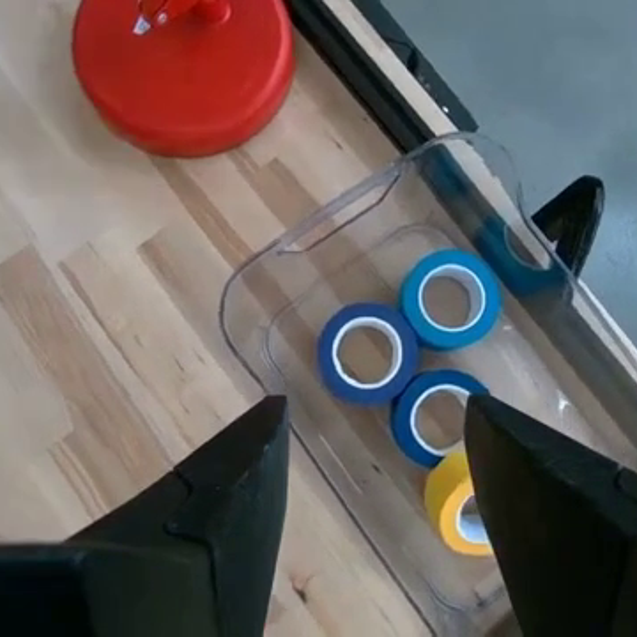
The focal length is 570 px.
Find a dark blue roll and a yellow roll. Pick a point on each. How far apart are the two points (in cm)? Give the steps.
Dark blue roll: at (377, 317), depth: about 35.0 cm
Yellow roll: at (448, 494), depth: about 31.5 cm
Difference across the image: about 10.4 cm
Depth difference = 35.0 - 31.5 = 3.5 cm
Distance = sqrt(difference across the image^2 + depth difference^2) = sqrt(10.4^2 + 3.5^2) = 11.0 cm
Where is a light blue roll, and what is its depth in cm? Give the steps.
Position in the image: (452, 264)
Edge pixels: (426, 256), (476, 340)
Apparent size = sqrt((476 - 426)^2 + (340 - 256)^2) = 98 px
Physical size: about 6.0 cm
Depth = focal length * physical size / apparent size = 570 * 6.0 / 98 = 34.9 cm
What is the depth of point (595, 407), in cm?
37.6
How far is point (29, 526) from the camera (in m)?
0.351
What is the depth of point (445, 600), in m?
0.356
